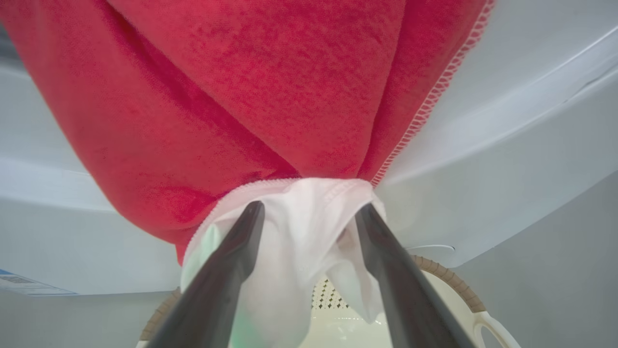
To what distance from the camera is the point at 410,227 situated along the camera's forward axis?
225 millimetres

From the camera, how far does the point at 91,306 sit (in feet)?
0.989

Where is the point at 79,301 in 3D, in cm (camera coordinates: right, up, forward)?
(-31.4, -16.0, 30.3)

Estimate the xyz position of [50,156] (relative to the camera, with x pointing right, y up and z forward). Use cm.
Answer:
(-15.1, 1.7, 12.9)

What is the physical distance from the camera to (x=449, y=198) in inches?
7.64

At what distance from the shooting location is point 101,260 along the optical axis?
211mm

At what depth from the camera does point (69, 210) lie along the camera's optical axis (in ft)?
0.496

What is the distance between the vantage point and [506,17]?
0.093 metres

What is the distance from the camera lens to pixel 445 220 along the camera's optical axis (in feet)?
0.729

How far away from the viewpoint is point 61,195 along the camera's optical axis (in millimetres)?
142

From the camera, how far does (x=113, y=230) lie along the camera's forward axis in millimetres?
175
